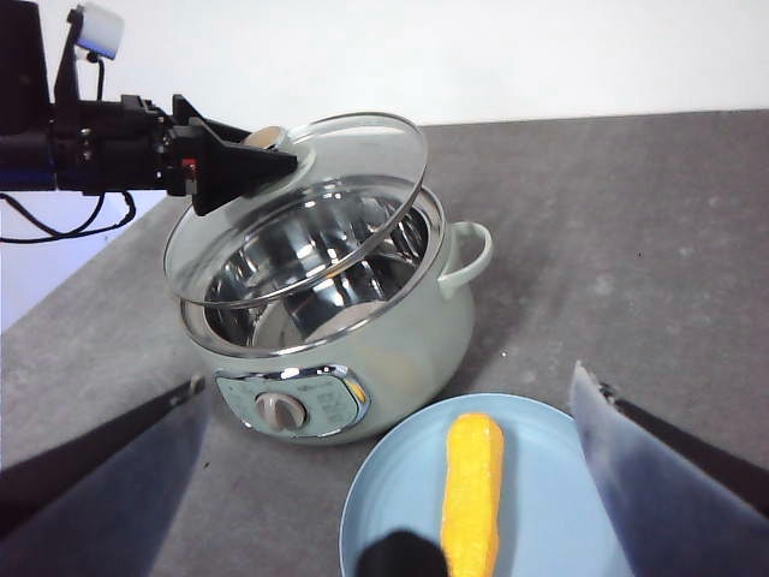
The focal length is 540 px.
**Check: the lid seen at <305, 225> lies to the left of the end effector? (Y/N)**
Y

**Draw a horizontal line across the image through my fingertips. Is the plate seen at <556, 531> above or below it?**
below

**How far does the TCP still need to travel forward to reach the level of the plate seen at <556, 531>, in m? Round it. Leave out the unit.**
0.16

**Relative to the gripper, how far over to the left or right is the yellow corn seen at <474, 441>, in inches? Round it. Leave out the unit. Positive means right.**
+2

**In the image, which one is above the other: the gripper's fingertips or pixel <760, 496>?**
the gripper's fingertips

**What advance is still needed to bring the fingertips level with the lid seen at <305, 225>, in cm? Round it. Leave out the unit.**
42

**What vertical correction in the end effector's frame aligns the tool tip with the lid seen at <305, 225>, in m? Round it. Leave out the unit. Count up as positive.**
-0.07

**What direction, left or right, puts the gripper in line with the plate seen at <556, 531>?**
right

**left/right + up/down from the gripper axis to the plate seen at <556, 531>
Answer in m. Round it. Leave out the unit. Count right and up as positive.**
(+0.11, -0.21)

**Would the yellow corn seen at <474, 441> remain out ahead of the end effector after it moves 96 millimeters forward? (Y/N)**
Y

